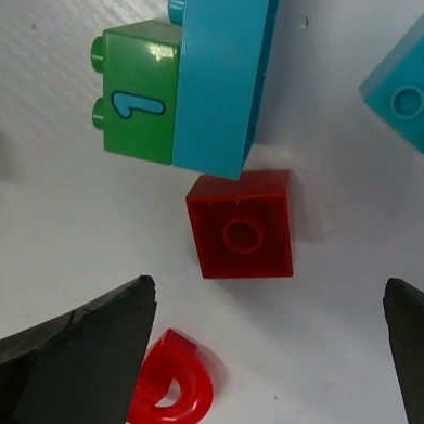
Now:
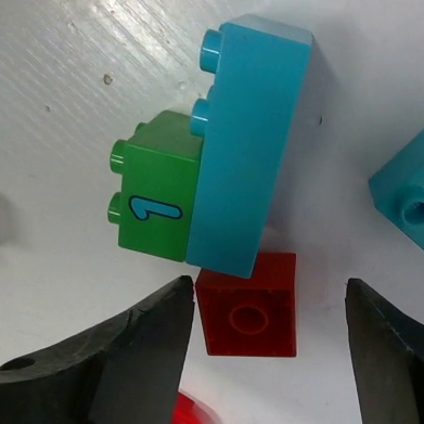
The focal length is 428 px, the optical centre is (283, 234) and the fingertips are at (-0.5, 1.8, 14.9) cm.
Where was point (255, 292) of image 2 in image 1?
[246, 203]
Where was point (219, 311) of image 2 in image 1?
[212, 228]
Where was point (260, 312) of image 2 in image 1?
[254, 228]
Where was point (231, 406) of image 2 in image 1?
[234, 346]
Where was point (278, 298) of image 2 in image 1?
[270, 210]
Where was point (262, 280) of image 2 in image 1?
[252, 184]
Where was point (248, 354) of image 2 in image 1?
[243, 273]
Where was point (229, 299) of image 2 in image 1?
[221, 213]
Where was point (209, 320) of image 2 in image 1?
[202, 239]
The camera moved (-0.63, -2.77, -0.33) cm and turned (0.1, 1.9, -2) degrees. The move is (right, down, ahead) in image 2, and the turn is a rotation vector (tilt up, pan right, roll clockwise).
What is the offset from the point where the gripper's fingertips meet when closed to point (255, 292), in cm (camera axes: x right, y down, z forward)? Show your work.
In image 1: (246, 203)
Lens distortion: small
Without the rotation = (246, 203) rotated by (-0.1, -1.9, 2) degrees = (233, 202)
Shift in y = 202 - 292 = -90 px
Pixels from centre = 202 - 234 = -32 px
Depth = (focal length × move down - pixels from centre × move ahead) / shift = (428 × (-2.77) - (-32) × (-0.33)) / (-90) = (-1185.56 - 10.56) / (-90) = -1196.12 / (-90) = 13.3 cm
Right of the camera = (x - centre x) × depth / focal length = (255 - 283) × 13.3 / 428 = -0.9 cm
Down from the camera = (y - centre y) × depth / focal length = (292 - 234) × 13.3 / 428 = 1.8 cm
Offset = (right, down, depth) - fingertips = (-0.9, 1.8, 13.3) - (-0.5, 1.8, 14.9) = (-0.4, 0.0, -1.6) cm
Would the fingertips close on that exact spot? maybe
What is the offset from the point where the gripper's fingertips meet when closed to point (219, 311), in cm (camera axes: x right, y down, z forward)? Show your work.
In image 1: (212, 228)
Lens distortion: small
Without the rotation = (212, 228) rotated by (-0.1, -1.9, 2) degrees = (198, 226)
Shift in y = 226 - 311 = -85 px
Pixels from centre = 226 - 234 = -8 px
Depth = (focal length × move down - pixels from centre × move ahead) / shift = (428 × (-2.77) - (-8) × (-0.33)) / (-85) = (-1185.56 - 2.64) / (-85) = -1188.2 / (-85) = 14.0 cm
Right of the camera = (x - centre x) × depth / focal length = (219 - 283) × 14.0 / 428 = -2.1 cm
Down from the camera = (y - centre y) × depth / focal length = (311 - 234) × 14.0 / 428 = 2.5 cm
Offset = (right, down, depth) - fingertips = (-2.1, 2.5, 14.0) - (-0.5, 1.8, 14.9) = (-1.6, 0.7, -0.9) cm
Would the fingertips close on that exact spot? yes
